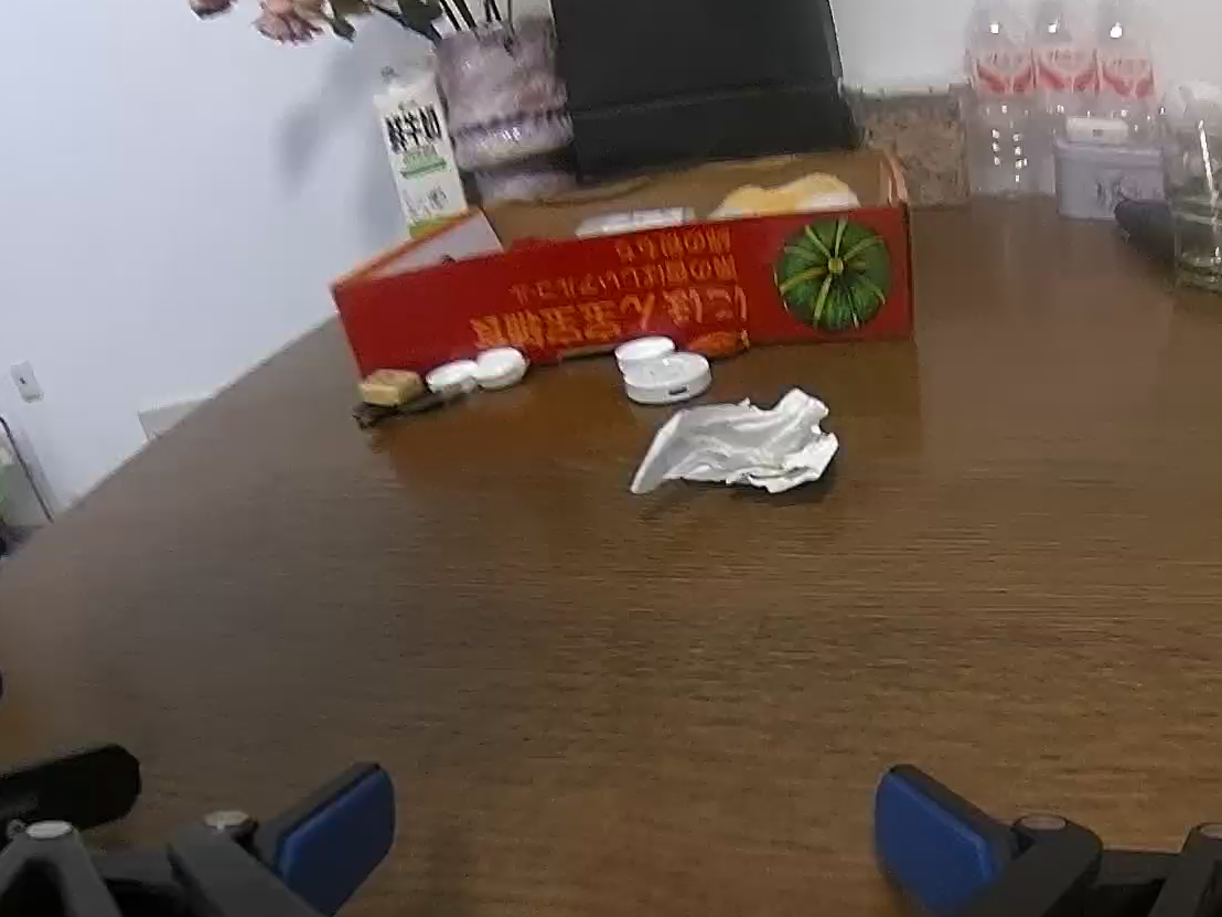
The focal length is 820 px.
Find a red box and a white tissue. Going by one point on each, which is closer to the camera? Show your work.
Red box: at (511, 274), depth ≈ 41.7 cm
White tissue: at (780, 448), depth ≈ 27.9 cm
Compare the depths: 27.9 < 41.7
Closer to the camera: white tissue
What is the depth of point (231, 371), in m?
1.172
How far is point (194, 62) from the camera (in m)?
0.860
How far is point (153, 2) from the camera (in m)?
0.807
